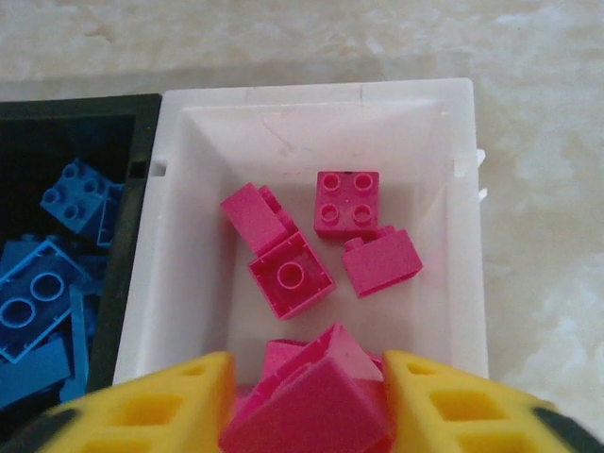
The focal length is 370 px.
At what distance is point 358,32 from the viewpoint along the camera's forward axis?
0.775 ft

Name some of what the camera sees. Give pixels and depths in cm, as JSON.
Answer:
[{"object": "pink brick", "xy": [316, 415], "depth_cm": 8.0}]

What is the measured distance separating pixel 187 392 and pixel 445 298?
0.086 metres

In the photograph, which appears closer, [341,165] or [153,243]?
[153,243]

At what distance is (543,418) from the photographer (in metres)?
0.060

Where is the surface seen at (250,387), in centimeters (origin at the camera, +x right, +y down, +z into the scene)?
(-2.6, 8.0, 18.9)

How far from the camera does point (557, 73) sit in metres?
0.208

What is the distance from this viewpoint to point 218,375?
0.252 ft

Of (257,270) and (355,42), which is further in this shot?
(355,42)

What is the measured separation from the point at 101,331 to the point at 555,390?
197mm

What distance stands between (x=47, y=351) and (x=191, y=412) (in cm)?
15.9

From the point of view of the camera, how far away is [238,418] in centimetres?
8.0

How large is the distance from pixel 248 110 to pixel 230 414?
10.7cm

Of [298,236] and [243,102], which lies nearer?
[243,102]

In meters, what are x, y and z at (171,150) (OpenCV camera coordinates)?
(-0.051, -0.031, 0.144)

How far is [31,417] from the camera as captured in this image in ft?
0.671

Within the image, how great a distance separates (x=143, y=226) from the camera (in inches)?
5.44

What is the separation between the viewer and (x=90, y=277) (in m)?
0.173
